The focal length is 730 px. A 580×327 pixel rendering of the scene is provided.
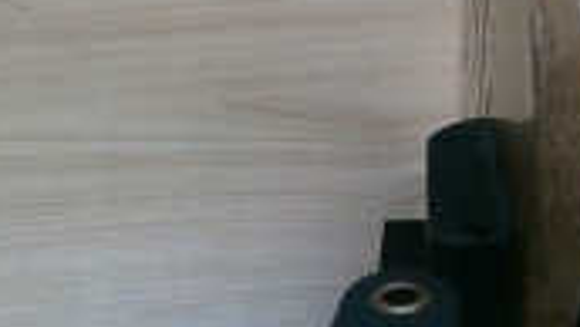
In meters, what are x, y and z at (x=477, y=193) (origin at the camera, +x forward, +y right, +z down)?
(0.088, 0.023, 0.004)

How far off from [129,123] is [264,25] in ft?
0.21

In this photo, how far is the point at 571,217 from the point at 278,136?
7.38 inches

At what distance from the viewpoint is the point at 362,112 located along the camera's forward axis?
255 mm

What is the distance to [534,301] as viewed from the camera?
0.07m

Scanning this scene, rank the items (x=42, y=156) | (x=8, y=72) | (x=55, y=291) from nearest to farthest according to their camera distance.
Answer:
(x=55, y=291)
(x=42, y=156)
(x=8, y=72)

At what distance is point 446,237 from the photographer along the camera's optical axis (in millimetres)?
79

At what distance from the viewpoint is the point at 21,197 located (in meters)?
0.23

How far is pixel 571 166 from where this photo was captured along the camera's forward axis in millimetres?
61

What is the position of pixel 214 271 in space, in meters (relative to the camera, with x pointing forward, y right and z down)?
(0.216, -0.020, 0.031)

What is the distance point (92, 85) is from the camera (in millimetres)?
258

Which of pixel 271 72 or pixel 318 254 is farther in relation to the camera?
pixel 271 72

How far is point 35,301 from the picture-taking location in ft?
0.69

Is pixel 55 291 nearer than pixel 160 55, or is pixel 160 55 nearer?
pixel 55 291

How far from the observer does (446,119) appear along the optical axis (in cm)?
25.5

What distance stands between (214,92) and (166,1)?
0.05 metres

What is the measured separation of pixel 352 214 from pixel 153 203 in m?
0.06

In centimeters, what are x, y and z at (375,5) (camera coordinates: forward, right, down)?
(29.1, 3.5, -6.4)

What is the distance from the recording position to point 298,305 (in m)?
0.21

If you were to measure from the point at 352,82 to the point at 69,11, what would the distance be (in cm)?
10.6

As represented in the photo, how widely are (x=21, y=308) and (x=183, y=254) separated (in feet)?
0.14

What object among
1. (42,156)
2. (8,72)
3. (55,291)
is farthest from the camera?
(8,72)

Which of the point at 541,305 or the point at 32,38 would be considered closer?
the point at 541,305
